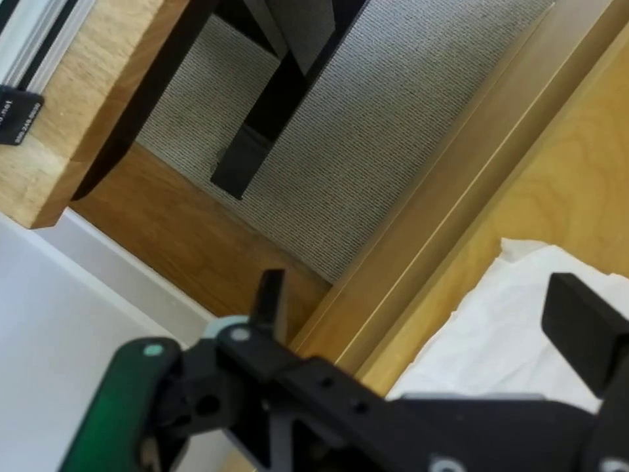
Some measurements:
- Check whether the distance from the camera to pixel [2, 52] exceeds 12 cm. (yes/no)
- yes
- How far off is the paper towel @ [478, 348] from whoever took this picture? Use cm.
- 27.9 cm
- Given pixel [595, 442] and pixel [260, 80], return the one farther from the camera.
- pixel [260, 80]
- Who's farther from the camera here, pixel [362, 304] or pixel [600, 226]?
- pixel [362, 304]
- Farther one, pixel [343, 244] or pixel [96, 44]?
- pixel [343, 244]
